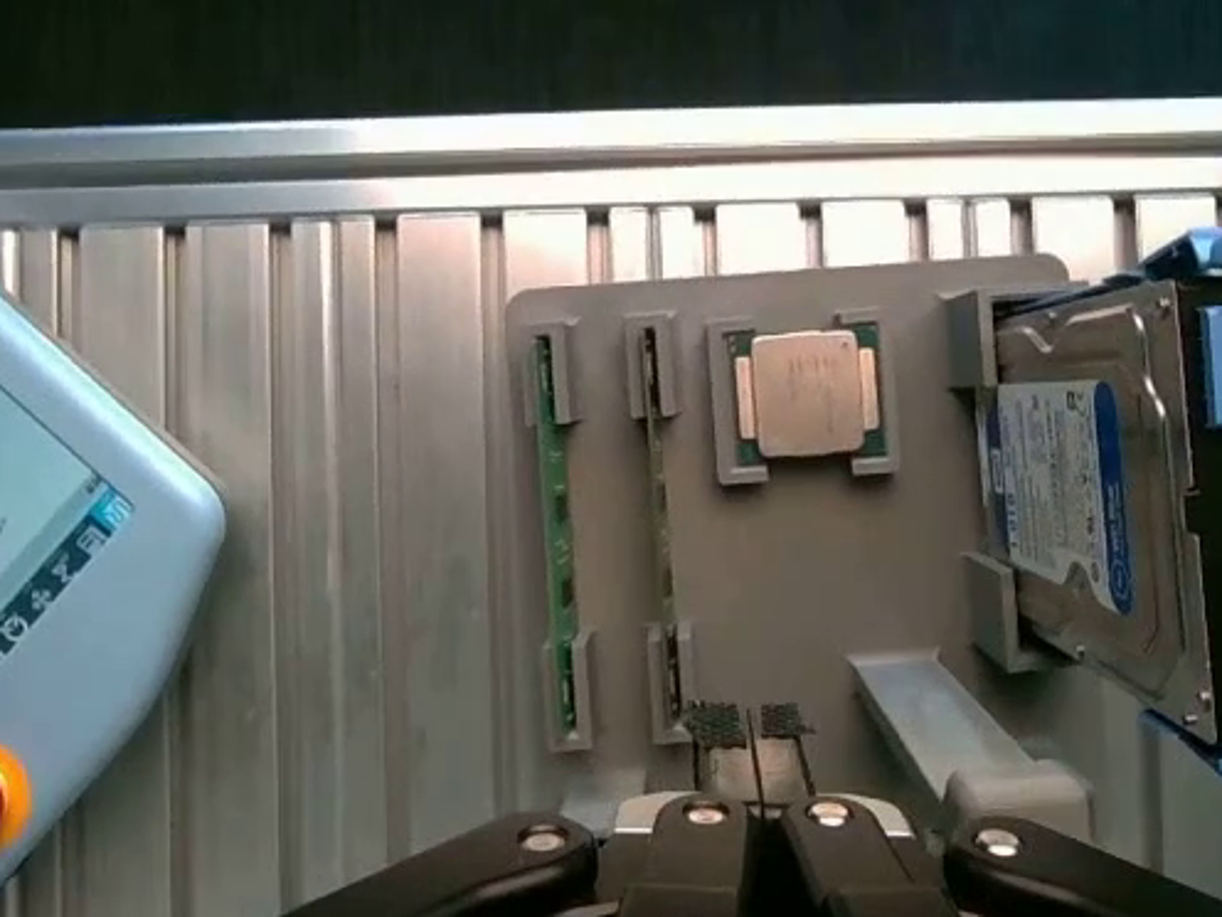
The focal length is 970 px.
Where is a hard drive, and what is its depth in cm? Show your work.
Location: (1137, 516)
Edge pixels: (1118, 286), (1157, 711)
Apparent size = sqrt((1157 - 1118)^2 + (711 - 286)^2) = 427 px
Actual size ≈ 10.1 cm
Distance from the camera = focal length * actual size / apparent size = 970 * 10.1 / 427 = 22.9 cm
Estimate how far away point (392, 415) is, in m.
0.361
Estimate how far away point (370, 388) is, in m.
0.361
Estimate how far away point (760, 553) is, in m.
0.352
